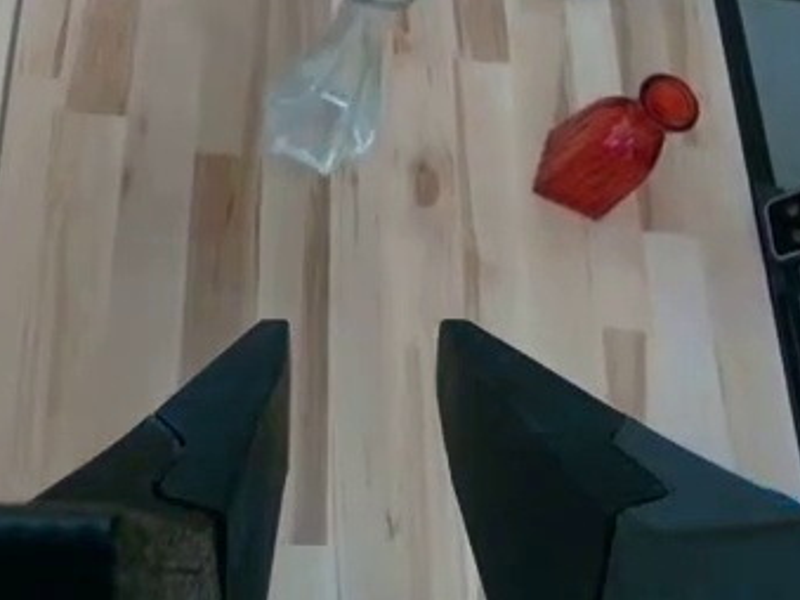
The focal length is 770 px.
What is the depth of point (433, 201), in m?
0.508
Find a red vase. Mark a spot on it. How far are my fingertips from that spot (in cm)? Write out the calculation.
Where the fingertips would meet: pixel (376, 355), depth ≈ 11.0 cm
Red vase: pixel (600, 152), depth ≈ 47.6 cm
Forward = object depth − fingertip depth = 47.6 − 11.0 = 36.6 cm
Right of the fingertips ≈ 17.4 cm
Down from the fingertips ≈ -6.3 cm
Total distance = √(forward² + right² + down²) = √(36.6² + 17.4² + (-6.3)²) = 41.0 cm
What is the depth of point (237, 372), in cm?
8.7
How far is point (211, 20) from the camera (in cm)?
52.1
